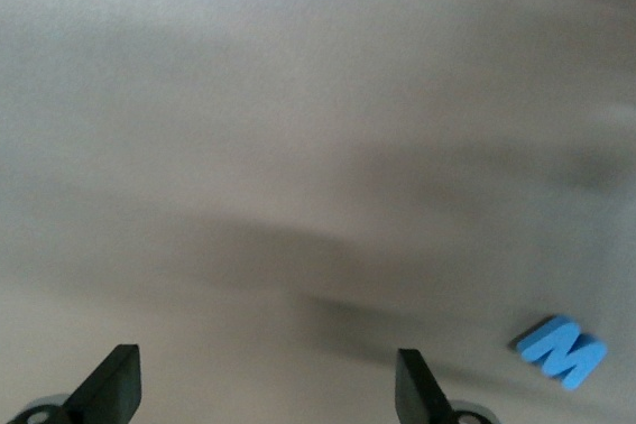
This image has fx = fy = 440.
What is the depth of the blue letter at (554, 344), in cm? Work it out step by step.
Real size ≈ 3.7 cm
Opposite edges: (535, 330), (590, 371)
Size in pixels = sqrt((590 - 535)^2 + (371 - 330)^2) = 69 px
Depth = focal length * real size / size in pixels = 440 * 3.7 / 69 = 23.6 cm
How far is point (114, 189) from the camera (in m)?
0.225
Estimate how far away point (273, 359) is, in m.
0.254
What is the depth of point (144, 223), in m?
0.230
